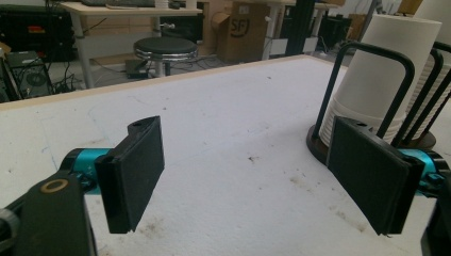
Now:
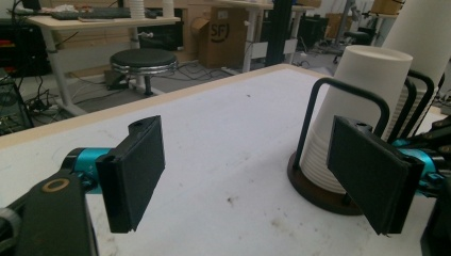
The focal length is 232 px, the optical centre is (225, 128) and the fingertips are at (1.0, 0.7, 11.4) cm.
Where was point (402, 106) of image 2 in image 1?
[427, 76]
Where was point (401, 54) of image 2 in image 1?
[430, 21]
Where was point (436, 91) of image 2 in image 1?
out of view
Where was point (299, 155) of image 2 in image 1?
[318, 126]
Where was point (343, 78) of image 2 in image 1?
[369, 42]
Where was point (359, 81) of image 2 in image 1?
[385, 45]
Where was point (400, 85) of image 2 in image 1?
[427, 51]
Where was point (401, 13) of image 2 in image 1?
out of view
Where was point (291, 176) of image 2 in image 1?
[310, 144]
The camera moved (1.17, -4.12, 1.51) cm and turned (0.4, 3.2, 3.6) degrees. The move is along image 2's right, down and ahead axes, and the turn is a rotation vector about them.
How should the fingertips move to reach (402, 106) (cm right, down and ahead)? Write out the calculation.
In image 1: (427, 76)
Lens distortion: small
Corrected for the turn = (427, 76) rotated by (-0.4, -3.2, -3.6) degrees = (402, 68)
Shift in y = 68 - 106 = -38 px
Pixels from centre = 68 - 128 = -60 px
Depth = (focal length * move down - pixels from centre * move ahead) / shift = (232 * (-4.12) - (-60) * 1.51) / (-38) = (-955.84 - (-90.6)) / (-38) = -865.24 / (-38) = 22.8 cm
Right of the camera ~ 17.6 cm
Down from the camera ~ -2.2 cm
Offset = (right, down, depth) - fingertips = (17.6, -2.2, 22.8) - (1.0, 0.7, 11.4) = (16.6, -2.9, 11.4) cm
If I closed now, would that point be between the fingertips? no
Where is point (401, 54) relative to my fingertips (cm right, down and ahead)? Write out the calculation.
In image 1: (430, 21)
Lens distortion: small
Corrected for the turn = (430, 21) rotated by (-0.4, -3.2, -3.6) degrees = (401, 16)
Shift in y = 16 - 54 = -38 px
Pixels from centre = 16 - 128 = -112 px
Depth = (focal length * move down - pixels from centre * move ahead) / shift = (232 * (-4.12) - (-112) * 1.51) / (-38) = (-955.84 - (-169.12)) / (-38) = -786.72 / (-38) = 20.7 cm
Right of the camera ~ 15.9 cm
Down from the camera ~ -6.6 cm
Offset = (right, down, depth) - fingertips = (15.9, -6.6, 20.7) - (1.0, 0.7, 11.4) = (14.9, -7.3, 9.3) cm
If I closed now, would that point be between the fingertips? no
